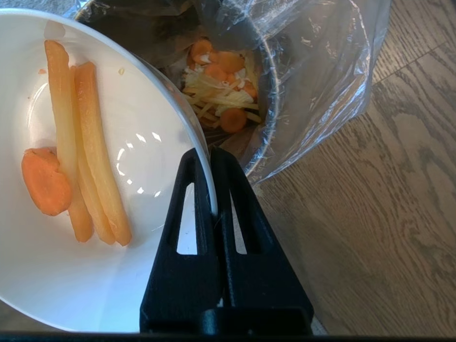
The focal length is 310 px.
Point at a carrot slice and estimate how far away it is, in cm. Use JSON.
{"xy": [94, 142], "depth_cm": 13.2}
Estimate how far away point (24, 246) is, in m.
0.14
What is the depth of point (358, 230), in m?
0.55
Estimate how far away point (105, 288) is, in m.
0.14
